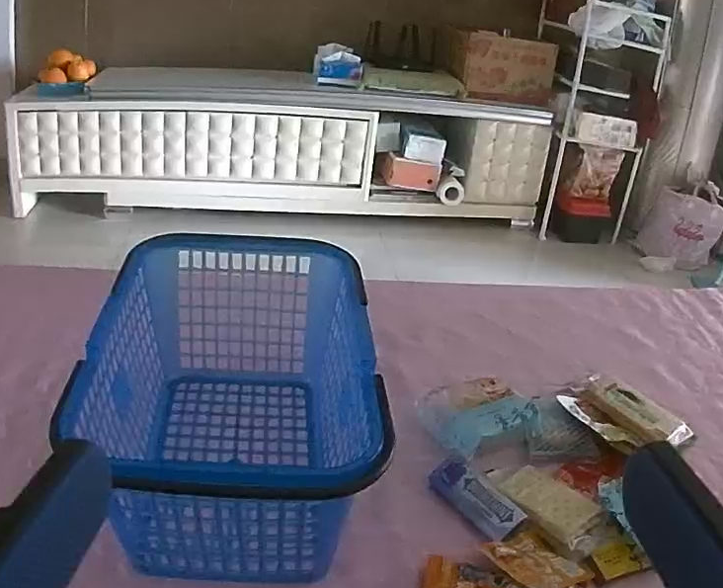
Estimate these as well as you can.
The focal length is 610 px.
the blue plastic lattice basket @ 222,407 depth value - 490 mm
range the spot at pixel 658,332 to the blue plastic lattice basket @ 222,407 - 505 mm
camera range to the spot at pixel 658,332 - 666 mm
nearer the camera, the spot at pixel 474,24 or the spot at pixel 45,536 - The spot at pixel 45,536
